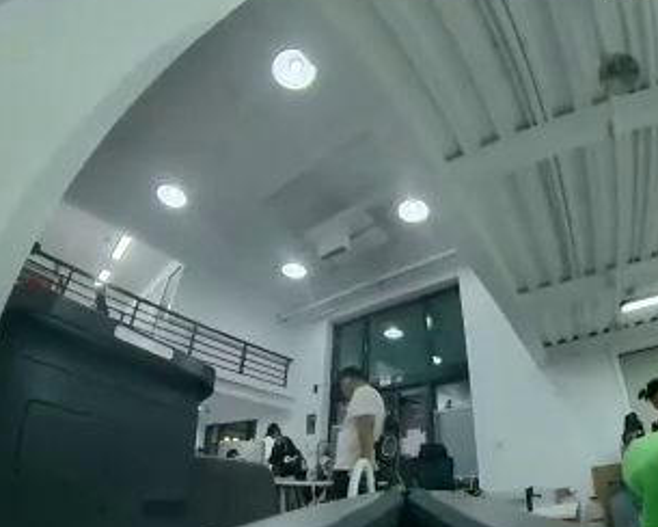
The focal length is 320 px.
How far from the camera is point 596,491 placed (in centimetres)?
253.9

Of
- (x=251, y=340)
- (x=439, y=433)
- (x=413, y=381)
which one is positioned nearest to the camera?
(x=439, y=433)

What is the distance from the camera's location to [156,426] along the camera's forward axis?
578 millimetres

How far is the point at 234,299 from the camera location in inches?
253.46

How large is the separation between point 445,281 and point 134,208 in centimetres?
541.5

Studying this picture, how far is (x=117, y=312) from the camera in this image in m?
4.87

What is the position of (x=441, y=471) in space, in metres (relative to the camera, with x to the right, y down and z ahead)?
(1.075, 2.089, 2.671)

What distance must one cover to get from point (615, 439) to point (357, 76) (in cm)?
500.1

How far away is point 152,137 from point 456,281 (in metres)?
5.36

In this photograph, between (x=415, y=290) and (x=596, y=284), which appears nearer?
(x=596, y=284)

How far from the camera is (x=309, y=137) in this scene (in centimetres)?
438.8

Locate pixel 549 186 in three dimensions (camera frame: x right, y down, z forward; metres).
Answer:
(1.473, -0.599, 1.934)

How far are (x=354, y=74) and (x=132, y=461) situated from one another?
155.0cm

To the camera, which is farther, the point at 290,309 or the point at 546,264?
the point at 290,309

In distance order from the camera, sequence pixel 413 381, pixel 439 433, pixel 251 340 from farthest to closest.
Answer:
pixel 251 340
pixel 413 381
pixel 439 433

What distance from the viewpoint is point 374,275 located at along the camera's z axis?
248.85 inches

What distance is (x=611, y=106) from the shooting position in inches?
48.88

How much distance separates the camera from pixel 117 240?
5.21 meters

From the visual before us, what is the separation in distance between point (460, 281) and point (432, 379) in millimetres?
1832

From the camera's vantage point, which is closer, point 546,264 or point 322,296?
point 546,264

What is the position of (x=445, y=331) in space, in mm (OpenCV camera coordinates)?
(2077, 1189, 5457)

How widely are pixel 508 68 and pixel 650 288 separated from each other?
300.0 cm

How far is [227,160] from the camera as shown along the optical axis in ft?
15.67
